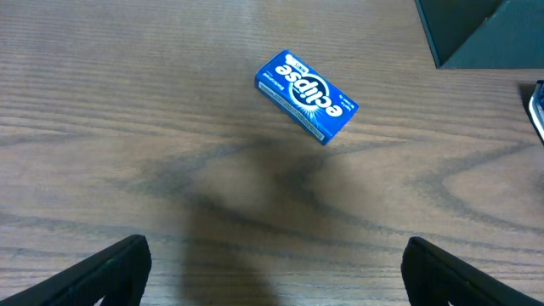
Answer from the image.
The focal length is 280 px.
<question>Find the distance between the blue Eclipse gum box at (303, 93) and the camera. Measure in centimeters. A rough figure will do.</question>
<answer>about 21 centimeters</answer>
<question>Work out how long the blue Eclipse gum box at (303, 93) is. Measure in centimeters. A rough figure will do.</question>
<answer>about 8 centimeters</answer>
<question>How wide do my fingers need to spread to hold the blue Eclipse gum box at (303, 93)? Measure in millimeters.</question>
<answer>about 39 millimeters</answer>
